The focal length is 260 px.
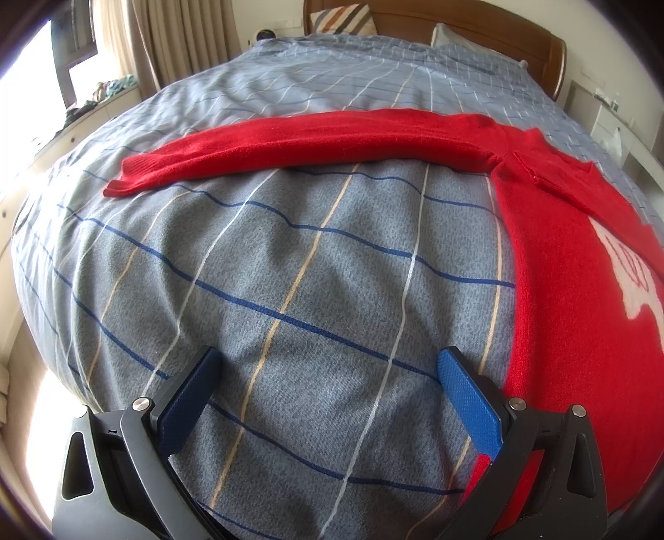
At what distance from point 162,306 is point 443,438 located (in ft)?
0.428

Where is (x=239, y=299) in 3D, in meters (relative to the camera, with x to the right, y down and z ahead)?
(-0.037, 0.010, 0.101)

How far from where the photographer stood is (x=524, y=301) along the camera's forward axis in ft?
0.294

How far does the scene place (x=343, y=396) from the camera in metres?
0.085

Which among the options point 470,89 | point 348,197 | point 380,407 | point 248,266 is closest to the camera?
point 380,407

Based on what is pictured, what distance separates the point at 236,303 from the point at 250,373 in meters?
0.029

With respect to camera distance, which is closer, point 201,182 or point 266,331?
point 266,331

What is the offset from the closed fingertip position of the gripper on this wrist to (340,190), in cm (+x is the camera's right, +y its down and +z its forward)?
(0.7, -8.5, 1.4)

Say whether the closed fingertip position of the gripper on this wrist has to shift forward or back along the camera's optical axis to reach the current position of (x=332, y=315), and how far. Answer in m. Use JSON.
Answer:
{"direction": "back", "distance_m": 0.031}

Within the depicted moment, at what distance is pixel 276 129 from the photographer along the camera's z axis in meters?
0.185

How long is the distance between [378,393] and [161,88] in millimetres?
1982

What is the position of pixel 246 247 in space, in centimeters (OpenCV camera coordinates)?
(-3.8, -1.3, 11.4)

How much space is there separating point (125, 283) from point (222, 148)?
12.9 cm

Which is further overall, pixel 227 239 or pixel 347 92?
pixel 347 92

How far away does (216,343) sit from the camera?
0.093 metres

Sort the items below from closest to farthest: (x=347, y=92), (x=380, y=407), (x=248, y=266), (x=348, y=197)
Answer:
(x=380, y=407) < (x=248, y=266) < (x=348, y=197) < (x=347, y=92)

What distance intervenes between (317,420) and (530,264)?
0.121m

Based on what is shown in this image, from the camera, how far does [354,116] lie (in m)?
0.205

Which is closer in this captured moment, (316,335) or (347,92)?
(316,335)

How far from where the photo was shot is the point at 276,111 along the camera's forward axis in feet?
0.799

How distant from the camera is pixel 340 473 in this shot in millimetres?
73

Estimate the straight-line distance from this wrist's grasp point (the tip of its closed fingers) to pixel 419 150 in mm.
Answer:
143

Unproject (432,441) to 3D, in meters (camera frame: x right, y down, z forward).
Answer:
(0.040, 0.063, 0.077)

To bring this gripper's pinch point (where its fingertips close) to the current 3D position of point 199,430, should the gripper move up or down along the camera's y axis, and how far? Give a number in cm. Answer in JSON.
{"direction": "down", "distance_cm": 2.7}

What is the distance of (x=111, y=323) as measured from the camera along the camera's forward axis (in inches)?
3.74

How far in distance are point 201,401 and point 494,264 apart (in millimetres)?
145

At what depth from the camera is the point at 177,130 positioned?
0.235 m
